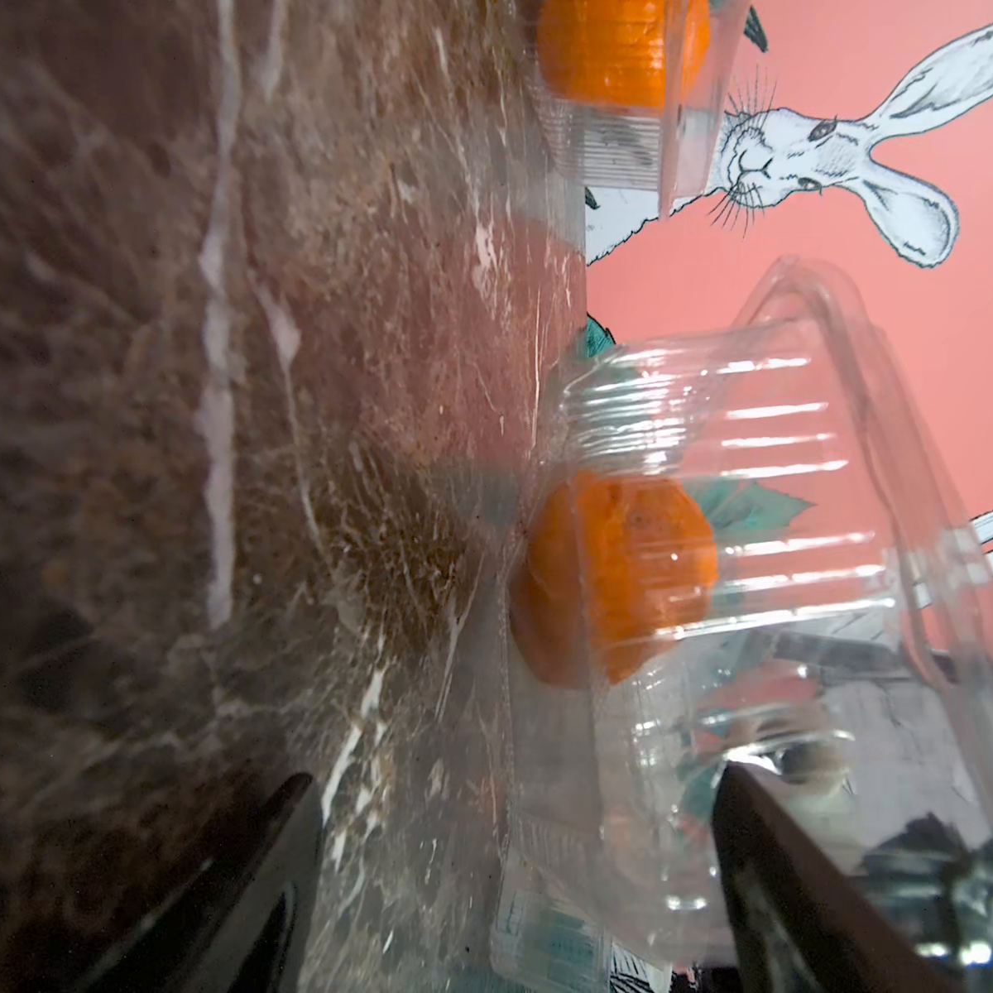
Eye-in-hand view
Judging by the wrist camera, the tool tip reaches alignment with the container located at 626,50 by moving up.
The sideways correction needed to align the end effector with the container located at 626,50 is 46 millimetres right.
